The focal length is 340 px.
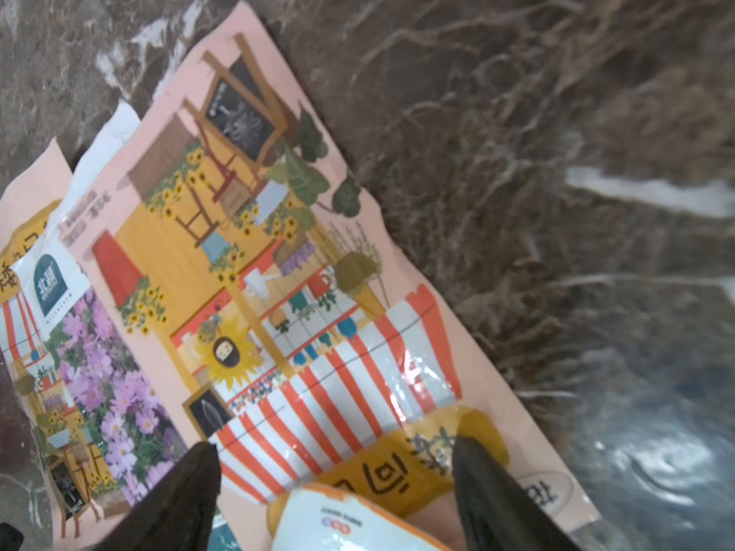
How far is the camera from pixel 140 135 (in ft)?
0.386

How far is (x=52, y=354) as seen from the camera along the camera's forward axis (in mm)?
152

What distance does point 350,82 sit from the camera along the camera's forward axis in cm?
9.8

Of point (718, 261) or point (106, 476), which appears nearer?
point (718, 261)

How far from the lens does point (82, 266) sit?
131 millimetres

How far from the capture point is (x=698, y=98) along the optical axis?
0.076 meters

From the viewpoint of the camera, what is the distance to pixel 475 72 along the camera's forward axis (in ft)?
0.288

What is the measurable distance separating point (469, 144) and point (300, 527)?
0.408 ft

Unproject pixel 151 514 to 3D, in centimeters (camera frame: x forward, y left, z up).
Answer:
(6.4, 4.3, -4.5)

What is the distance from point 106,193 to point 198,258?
0.052 metres

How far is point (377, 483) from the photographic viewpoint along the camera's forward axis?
110 millimetres

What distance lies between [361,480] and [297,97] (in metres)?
0.117

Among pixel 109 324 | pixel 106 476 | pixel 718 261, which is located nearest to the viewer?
pixel 718 261

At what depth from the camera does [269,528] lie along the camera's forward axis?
11.9 centimetres

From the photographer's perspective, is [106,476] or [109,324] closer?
[109,324]

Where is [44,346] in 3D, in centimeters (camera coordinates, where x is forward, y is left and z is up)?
(15.8, 16.8, -3.5)

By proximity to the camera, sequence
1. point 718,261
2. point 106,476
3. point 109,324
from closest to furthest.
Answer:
point 718,261
point 109,324
point 106,476

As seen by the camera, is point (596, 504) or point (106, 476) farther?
point (106, 476)

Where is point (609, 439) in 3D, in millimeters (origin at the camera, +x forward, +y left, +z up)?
(92, -60, -38)

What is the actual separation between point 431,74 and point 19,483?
0.337m

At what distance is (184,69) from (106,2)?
0.184ft

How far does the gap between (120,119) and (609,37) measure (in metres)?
0.157

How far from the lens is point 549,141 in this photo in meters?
0.085
